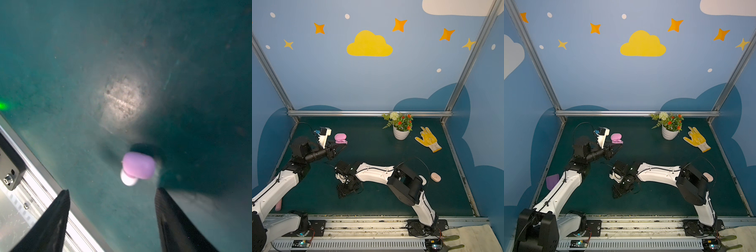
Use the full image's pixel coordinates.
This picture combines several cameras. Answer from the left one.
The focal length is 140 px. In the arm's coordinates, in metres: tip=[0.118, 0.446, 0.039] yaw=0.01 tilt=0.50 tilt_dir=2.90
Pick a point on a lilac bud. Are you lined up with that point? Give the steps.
Lilac bud: at (138, 166)
Spot straight below the gripper: (119, 173)
Offset right in the picture: about 0.016 m
Offset up in the picture: about 0.017 m
Picture right, in the arm's axes = (cos(yaw), sin(yaw)) = (cos(0.01), sin(0.01)) = (1.000, 0.010)
Picture up, in the arm's axes = (-sin(yaw), cos(yaw)) = (-0.010, 1.000)
Move = offset right * picture right + offset up * picture up = 0.016 * (1.000, 0.010) + 0.017 * (-0.010, 1.000) = (0.016, 0.017) m
New position = tip + move = (0.118, 0.446) + (0.016, 0.017) = (0.134, 0.463) m
Distance to move = sqrt(0.016^2 + 0.017^2) = 0.023 m
Lined up (within 0.02 m)? 0.023 >= 0.02, so no
